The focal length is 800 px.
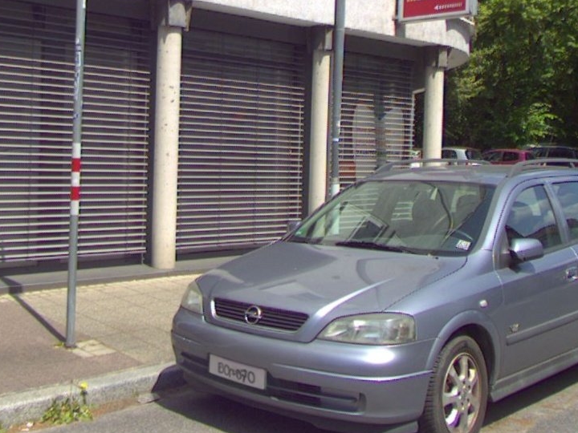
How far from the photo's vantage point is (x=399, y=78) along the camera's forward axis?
11506 millimetres

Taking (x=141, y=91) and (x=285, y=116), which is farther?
(x=285, y=116)

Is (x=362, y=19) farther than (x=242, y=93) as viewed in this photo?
Yes

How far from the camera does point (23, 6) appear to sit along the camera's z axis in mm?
7542

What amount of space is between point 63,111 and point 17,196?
917 mm

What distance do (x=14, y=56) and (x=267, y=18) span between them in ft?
10.7

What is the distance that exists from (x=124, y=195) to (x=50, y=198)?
869 mm

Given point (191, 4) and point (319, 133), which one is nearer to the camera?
point (191, 4)

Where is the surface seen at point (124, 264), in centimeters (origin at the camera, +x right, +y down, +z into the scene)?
(-169, 48, 804)

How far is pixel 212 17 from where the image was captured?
8.68 meters

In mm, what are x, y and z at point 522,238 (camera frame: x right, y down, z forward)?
(1560, 130, 5874)

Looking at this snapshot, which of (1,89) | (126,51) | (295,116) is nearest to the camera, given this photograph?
(1,89)

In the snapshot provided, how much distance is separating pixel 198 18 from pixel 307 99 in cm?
212

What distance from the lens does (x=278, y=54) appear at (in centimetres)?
1031

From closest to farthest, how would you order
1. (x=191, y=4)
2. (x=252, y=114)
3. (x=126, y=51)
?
(x=126, y=51) < (x=191, y=4) < (x=252, y=114)

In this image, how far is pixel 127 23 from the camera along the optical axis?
25.8 ft

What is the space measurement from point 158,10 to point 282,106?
232 cm

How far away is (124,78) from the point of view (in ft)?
26.3

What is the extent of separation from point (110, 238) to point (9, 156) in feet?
4.51

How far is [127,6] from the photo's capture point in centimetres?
778

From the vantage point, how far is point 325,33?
9727mm

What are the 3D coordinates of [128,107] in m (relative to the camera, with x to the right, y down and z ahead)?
(-1.66, -1.08, 8.07)

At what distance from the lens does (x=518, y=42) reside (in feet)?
135
